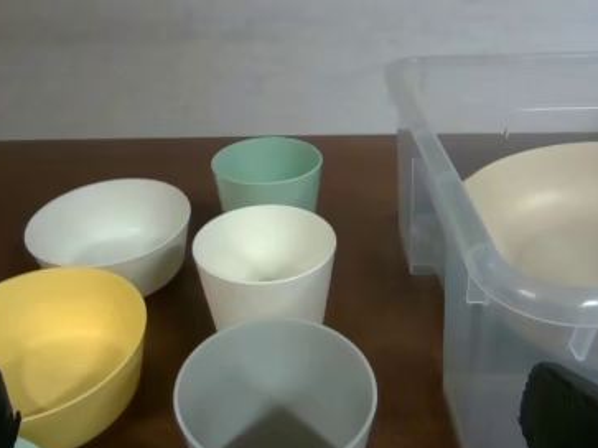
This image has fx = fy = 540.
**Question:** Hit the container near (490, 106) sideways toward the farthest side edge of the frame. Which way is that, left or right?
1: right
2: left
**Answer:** 2

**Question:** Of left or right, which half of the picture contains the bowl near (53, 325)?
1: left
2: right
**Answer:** 1

